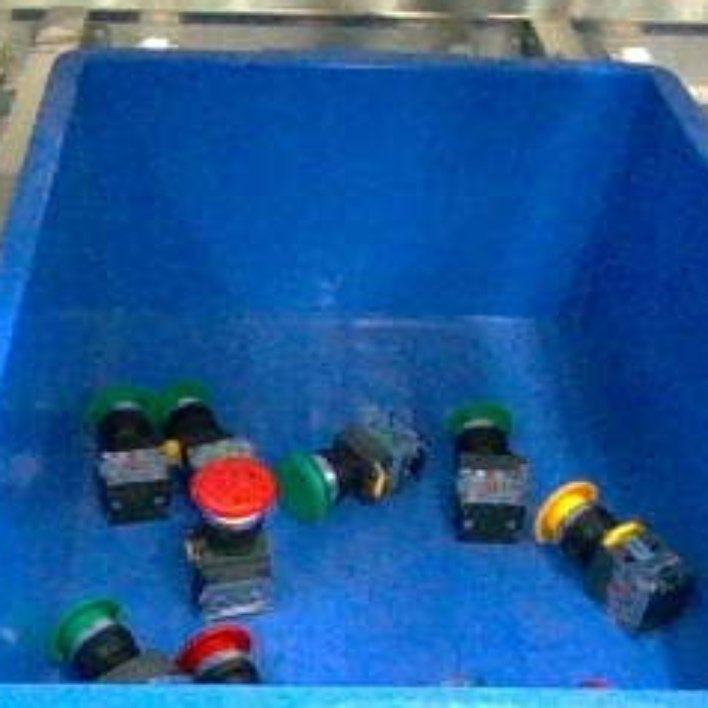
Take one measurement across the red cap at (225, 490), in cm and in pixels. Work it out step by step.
Real span: about 3.9 cm
Opposite edges: (191, 490), (275, 490)
Span in the image = 275 - 191 = 84 px
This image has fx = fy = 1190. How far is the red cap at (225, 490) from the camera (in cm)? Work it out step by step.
Depth = focal length * real span / span in the image = 1190 * 3.9 / 84 = 55.2 cm
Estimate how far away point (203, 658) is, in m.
0.539
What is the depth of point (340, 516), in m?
0.647
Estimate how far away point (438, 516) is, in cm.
64.8
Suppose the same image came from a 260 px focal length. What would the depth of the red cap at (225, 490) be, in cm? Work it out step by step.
Depth = focal length * real span / span in the image = 260 * 3.9 / 84 = 12.1 cm
